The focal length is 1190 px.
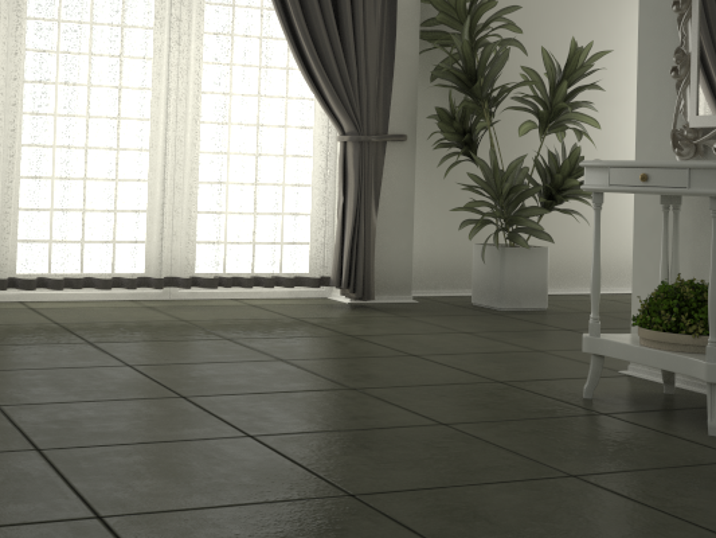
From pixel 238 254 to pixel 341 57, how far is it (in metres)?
1.21

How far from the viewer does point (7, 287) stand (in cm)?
588

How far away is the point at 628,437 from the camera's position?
354 centimetres

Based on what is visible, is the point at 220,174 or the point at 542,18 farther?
the point at 542,18

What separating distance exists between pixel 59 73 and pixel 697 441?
147 inches

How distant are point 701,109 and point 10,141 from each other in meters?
3.34

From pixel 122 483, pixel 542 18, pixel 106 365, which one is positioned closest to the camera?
pixel 122 483

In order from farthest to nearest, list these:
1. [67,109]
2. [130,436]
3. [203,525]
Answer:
[67,109]
[130,436]
[203,525]

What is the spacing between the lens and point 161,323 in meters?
5.61

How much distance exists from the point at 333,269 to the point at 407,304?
57 cm

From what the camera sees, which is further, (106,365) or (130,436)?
(106,365)

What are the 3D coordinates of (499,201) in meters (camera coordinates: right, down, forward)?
(0.78, -0.38, 6.63)

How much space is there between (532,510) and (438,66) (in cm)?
418

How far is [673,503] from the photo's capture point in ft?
9.32

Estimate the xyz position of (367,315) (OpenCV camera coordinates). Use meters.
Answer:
(0.05, 0.24, 6.27)

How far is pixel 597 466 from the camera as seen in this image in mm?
3173

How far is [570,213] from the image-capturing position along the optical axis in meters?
6.73

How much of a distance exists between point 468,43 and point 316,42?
0.84m

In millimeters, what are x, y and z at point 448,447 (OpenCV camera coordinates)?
(241, 476, 3307)

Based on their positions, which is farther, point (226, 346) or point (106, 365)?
point (226, 346)

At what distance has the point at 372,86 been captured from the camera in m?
6.50

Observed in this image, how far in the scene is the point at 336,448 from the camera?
127 inches

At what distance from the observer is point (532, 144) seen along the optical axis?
7689 mm
